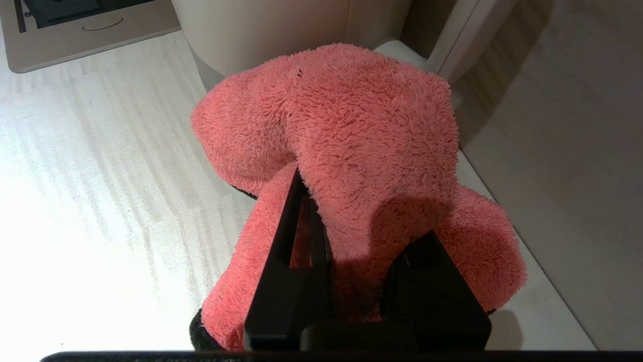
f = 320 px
**At what distance from the camera does the surface at (94, 68) appear? (Unit: m) No need to be exact.**
Looks like 0.26 m.

**At what distance from the camera does the surface at (480, 114) appear? (Unit: m) No need to be exact.**
Looks like 0.20 m.

**At what distance from the camera does the surface at (587, 281) appear? (Unit: m) No need to be exact.**
Looks like 0.18 m.

**At what distance from the camera does the surface at (38, 221) appear? (Unit: m) No need to be exact.**
Looks like 0.21 m.

**At what distance from the camera does the surface at (467, 106) appear? (Unit: m) No need to be exact.**
Looks like 0.21 m.

**At what distance from the camera does the surface at (67, 169) appear? (Unit: m) No need to be exact.**
Looks like 0.22 m.

**How far does the camera sit from the surface at (506, 112)? (Unit: m) No need to be exact.**
Maybe 0.18 m.

